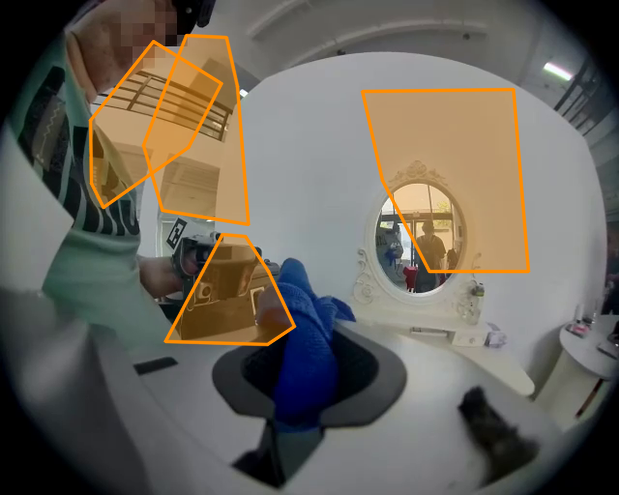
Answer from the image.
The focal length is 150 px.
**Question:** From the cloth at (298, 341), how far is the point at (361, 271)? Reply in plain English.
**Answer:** Close to 738 mm.

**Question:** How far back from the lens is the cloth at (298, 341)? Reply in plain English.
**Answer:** It's 78 mm away.

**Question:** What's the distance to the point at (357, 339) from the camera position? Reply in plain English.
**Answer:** The point at (357, 339) sits about 74 mm away.

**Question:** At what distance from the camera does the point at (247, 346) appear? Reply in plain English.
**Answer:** Somewhere near 62 mm.

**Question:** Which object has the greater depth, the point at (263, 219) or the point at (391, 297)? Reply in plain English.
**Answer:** Farther: the point at (263, 219)

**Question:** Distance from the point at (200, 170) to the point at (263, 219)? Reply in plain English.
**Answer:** 1869 mm or so.

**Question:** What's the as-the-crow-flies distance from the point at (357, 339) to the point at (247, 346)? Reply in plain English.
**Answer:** Best guess: 59 mm.

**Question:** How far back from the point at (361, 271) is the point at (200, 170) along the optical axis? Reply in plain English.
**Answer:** 1147 mm more distance.

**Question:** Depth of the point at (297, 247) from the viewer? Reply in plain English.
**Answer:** The depth is 1033 mm.

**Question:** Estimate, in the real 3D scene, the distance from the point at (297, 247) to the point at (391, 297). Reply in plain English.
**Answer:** Close to 673 mm.

